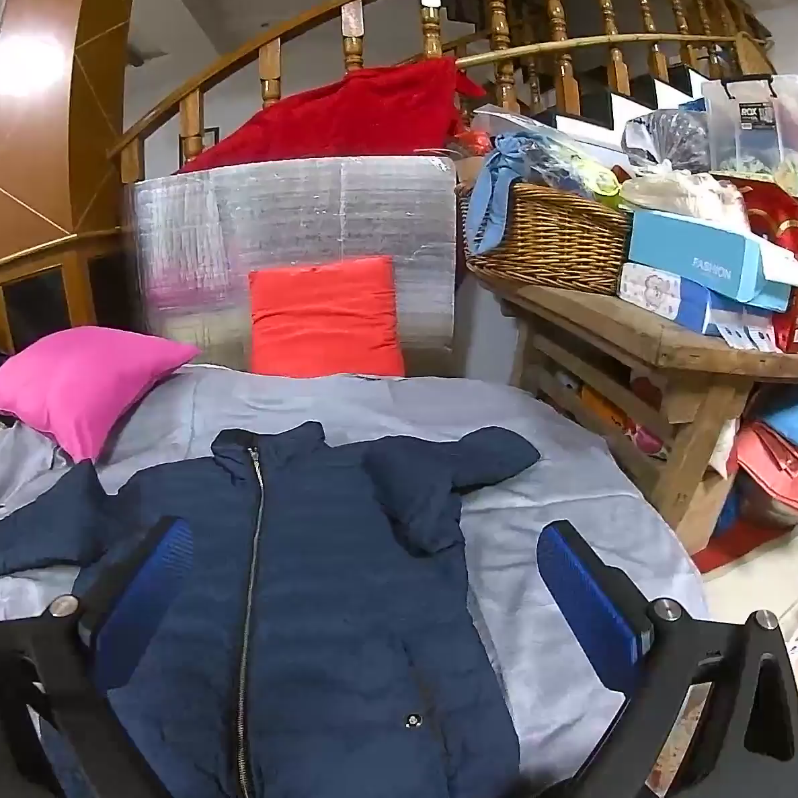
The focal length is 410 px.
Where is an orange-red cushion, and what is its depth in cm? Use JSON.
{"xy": [325, 316], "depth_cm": 107.2}
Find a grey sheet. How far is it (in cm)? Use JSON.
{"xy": [555, 636], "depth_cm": 34.4}
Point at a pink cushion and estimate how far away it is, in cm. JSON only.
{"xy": [79, 381], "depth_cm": 64.2}
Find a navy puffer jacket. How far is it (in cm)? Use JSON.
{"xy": [327, 595], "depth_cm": 40.5}
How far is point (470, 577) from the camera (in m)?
0.44
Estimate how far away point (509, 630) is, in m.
0.36
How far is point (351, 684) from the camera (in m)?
0.31
